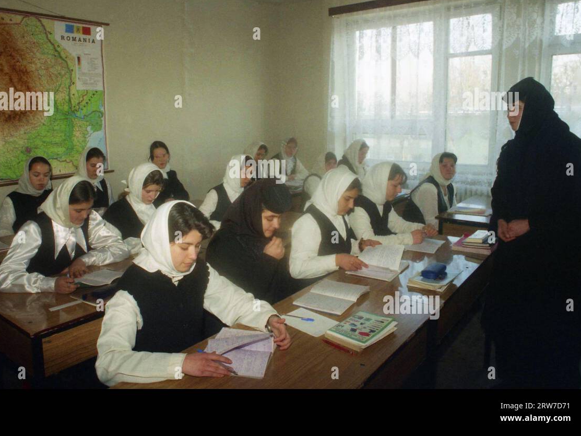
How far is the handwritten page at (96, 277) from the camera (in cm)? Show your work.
Edge pixels: (75, 282), (123, 272)
Real size ≈ 25.3 cm
Size in the image = √((123 − 75)² + (282 − 272)²) = 49 px
Focal length ≈ 450 px
Distance = focal length × real size ÷ size in the image = 450 × 25.3 ÷ 49 = 232.3 cm
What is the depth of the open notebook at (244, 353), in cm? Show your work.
Edge pixels: (204, 350), (274, 350)
Real size ≈ 24.4 cm
Size in the image = 274 − 204 = 70 px
Distance = focal length × real size ÷ size in the image = 450 × 24.4 ÷ 70 = 156.9 cm
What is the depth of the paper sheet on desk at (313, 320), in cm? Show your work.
Edge pixels: (282, 316), (338, 321)
Real size ≈ 22.5 cm
Size in the image = √((338 − 282)² + (321 − 316)²) = 56 px
Distance = focal length × real size ÷ size in the image = 450 × 22.5 ÷ 56 = 180.8 cm
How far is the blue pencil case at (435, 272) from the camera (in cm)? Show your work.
Edge pixels: (420, 272), (446, 272)
Real size ≈ 13.0 cm
Size in the image = 446 − 420 = 26 px
Distance = focal length × real size ÷ size in the image = 450 × 13.0 ÷ 26 = 225.0 cm
